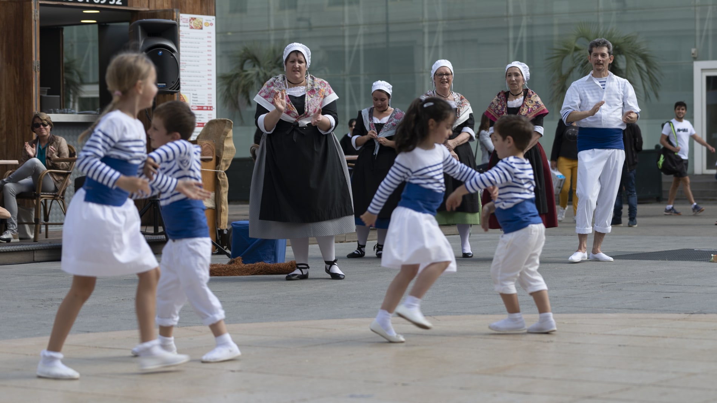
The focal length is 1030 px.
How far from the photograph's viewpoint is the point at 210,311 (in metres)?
4.70

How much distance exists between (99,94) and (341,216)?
948 centimetres

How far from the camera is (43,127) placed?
12203 millimetres

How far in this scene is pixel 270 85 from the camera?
8.38 metres

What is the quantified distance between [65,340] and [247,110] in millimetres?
24229

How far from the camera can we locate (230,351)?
4.72m

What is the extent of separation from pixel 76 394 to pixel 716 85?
22837 millimetres

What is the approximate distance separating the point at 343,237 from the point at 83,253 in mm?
9364

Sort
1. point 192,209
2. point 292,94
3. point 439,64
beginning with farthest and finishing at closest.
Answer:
point 439,64 > point 292,94 > point 192,209

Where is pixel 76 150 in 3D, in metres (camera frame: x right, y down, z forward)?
(-3.96, -0.71, 14.39)

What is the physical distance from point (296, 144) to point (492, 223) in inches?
82.5

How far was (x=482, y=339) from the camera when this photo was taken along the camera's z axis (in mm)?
5246

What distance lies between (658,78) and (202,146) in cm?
1619

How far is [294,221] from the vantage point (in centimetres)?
830

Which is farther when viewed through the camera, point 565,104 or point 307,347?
point 565,104

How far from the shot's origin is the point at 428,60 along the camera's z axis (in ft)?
89.9

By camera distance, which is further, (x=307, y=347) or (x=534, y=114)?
(x=534, y=114)

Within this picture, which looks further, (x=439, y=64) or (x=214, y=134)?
(x=214, y=134)

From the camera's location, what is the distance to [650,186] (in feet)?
76.1

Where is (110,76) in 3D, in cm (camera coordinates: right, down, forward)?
(-111, -56, 459)

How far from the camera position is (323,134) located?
8.35 meters

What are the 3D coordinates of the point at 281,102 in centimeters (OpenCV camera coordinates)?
(-58, -74, 768)

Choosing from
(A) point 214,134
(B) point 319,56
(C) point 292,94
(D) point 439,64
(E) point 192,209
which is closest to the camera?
(E) point 192,209
